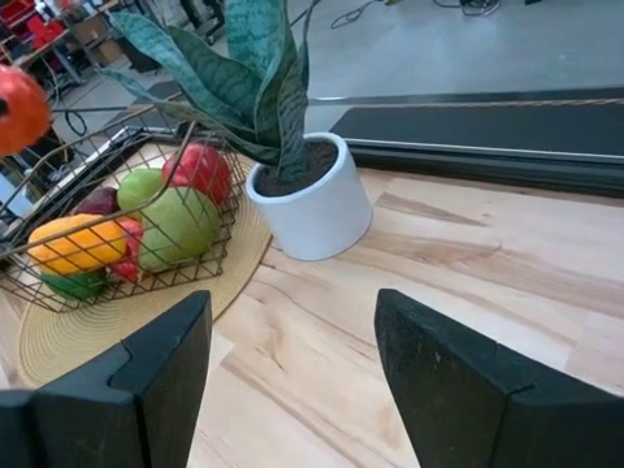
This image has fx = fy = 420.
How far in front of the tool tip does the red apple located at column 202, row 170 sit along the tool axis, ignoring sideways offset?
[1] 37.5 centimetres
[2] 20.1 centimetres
[1] 37.5 centimetres
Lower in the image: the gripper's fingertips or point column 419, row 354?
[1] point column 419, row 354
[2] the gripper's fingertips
[1] point column 419, row 354
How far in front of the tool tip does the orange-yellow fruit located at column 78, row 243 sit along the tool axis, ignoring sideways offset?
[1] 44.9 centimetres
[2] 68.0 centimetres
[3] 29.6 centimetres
[3] 29.6 centimetres
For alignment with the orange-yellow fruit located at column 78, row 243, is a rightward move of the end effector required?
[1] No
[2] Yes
[1] No
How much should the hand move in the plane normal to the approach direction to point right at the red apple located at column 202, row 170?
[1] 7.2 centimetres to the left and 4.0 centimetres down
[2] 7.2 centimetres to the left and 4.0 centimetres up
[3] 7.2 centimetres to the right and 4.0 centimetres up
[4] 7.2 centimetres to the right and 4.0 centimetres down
[1] 7.2 centimetres to the left and 4.0 centimetres down
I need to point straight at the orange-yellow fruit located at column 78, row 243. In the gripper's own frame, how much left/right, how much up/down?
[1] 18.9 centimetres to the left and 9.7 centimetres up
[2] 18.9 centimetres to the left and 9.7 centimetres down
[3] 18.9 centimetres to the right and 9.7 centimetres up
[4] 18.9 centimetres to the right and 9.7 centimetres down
[2] 18.9 centimetres to the left and 9.7 centimetres down
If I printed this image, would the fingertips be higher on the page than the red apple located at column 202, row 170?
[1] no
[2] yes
[1] no
